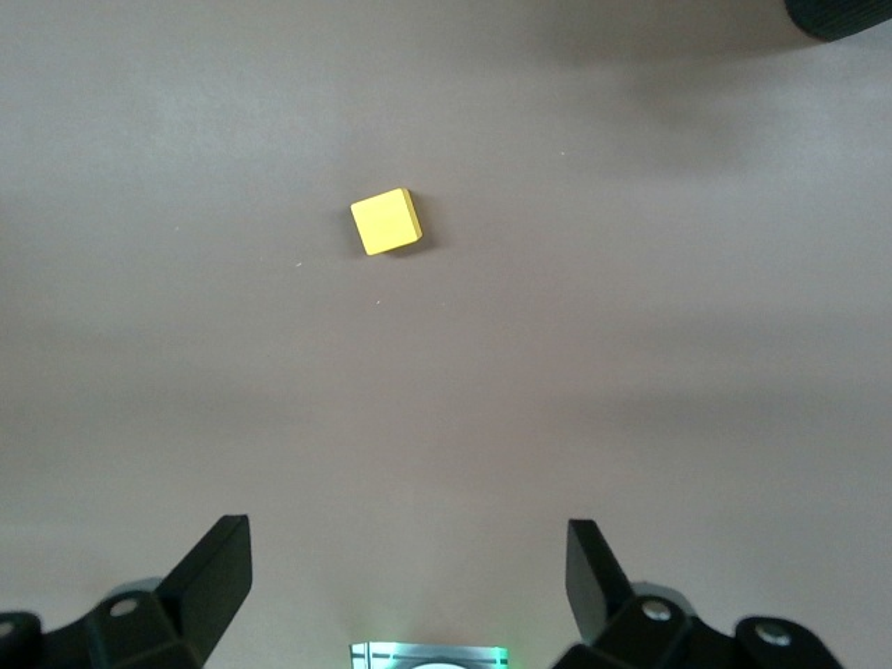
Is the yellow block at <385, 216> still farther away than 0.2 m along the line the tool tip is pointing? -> Yes.
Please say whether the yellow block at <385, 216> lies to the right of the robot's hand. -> No.
